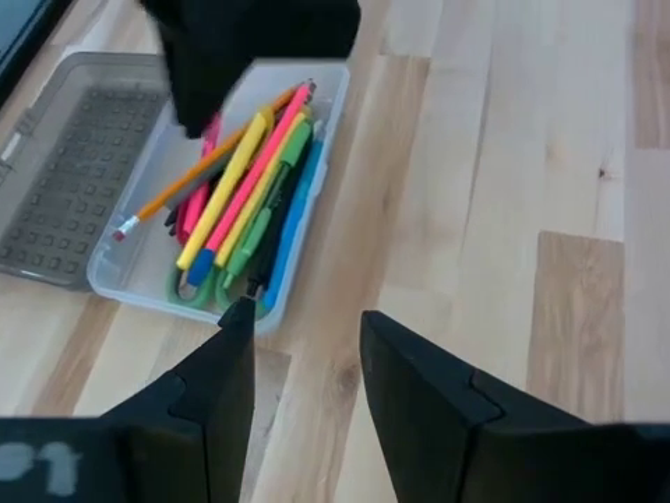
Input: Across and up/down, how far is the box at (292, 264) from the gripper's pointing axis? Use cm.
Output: Go 0.2 cm right and 4.6 cm down.
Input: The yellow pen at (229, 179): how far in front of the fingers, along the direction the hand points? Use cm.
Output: Around 21.7 cm forward.
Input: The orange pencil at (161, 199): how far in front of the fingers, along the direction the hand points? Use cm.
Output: Around 22.2 cm forward.
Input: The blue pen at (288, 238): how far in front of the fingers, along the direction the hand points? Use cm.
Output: Around 18.3 cm forward.
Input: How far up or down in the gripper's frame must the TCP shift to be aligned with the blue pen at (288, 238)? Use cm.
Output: You'd move 3.4 cm down.
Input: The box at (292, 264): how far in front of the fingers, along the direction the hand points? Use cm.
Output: Around 16.7 cm forward.
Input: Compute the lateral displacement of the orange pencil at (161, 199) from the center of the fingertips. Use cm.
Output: From here, 9.0 cm left.
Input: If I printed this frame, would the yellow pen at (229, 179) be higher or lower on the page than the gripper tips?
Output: In the frame, the yellow pen at (229, 179) appears higher than the gripper tips.
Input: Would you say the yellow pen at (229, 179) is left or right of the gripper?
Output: Going by the photo, left.
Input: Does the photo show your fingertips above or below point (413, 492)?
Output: The fingertips appear above point (413, 492) in the photo.
